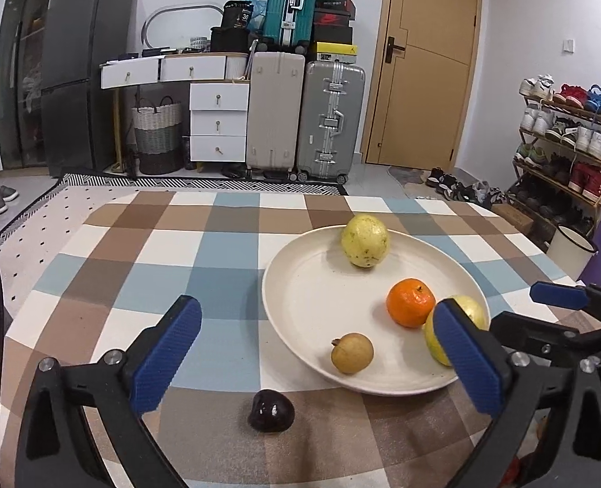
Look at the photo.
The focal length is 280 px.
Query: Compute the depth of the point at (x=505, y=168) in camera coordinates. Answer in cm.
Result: Estimated at 203 cm.
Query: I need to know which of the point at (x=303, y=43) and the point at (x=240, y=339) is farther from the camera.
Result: It would be the point at (x=303, y=43).
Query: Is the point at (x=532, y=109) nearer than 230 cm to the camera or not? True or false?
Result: true
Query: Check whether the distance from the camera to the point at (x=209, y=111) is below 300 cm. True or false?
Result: true
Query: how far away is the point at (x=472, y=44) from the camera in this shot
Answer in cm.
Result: The camera is 197 cm from the point at (x=472, y=44).
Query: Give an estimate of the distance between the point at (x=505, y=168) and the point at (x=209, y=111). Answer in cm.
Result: I'd say 259 cm.
